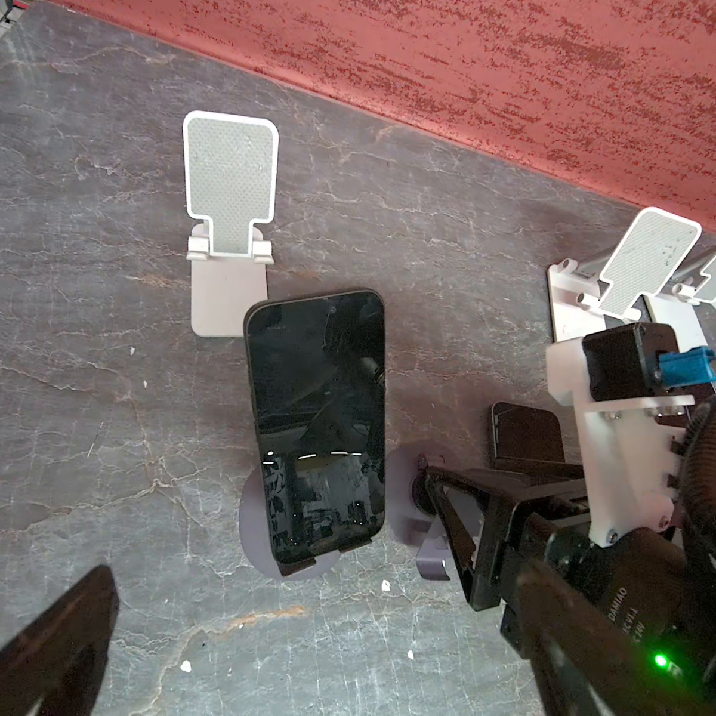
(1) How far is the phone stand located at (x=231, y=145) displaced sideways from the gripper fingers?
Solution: 0.060 m left
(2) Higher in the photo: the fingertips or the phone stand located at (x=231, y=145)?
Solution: the phone stand located at (x=231, y=145)
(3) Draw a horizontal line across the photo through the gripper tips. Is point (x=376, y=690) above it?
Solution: no
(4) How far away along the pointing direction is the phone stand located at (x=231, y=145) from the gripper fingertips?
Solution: 0.256 m
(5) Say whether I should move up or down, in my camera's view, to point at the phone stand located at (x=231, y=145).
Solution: up
